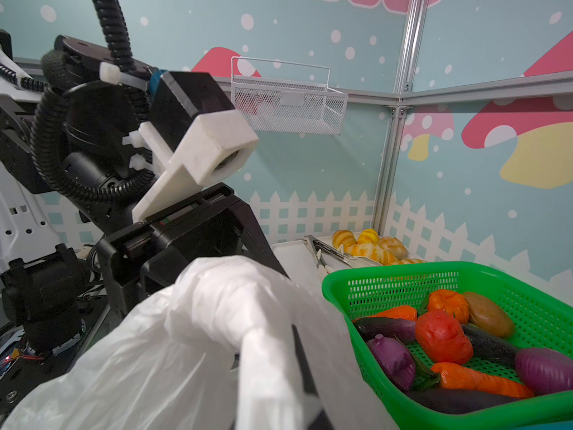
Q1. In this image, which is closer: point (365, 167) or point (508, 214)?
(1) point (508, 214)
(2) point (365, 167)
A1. 1

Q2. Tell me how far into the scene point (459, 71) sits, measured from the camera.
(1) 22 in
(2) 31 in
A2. 1

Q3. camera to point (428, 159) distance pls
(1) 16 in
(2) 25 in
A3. 2

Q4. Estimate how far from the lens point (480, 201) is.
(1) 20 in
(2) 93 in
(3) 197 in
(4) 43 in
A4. 1

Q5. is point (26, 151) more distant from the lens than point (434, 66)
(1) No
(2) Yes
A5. 1

